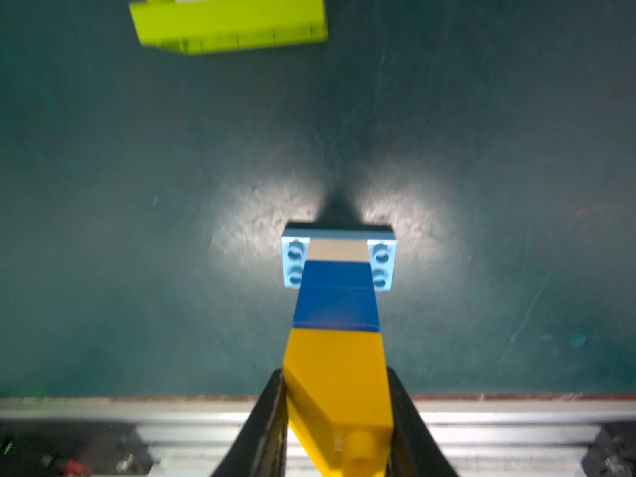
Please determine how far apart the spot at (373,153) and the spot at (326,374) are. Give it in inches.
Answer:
It's about 3.9 inches.
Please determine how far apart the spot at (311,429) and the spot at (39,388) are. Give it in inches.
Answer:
It's about 11.3 inches.
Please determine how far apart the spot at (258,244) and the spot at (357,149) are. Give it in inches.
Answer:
It's about 3.0 inches.
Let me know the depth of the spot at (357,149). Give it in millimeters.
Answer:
It's 135 millimeters away.
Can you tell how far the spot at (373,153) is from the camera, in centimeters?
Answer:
Roughly 13.5 centimeters.
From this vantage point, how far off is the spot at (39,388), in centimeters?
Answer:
Maybe 23.6 centimeters.
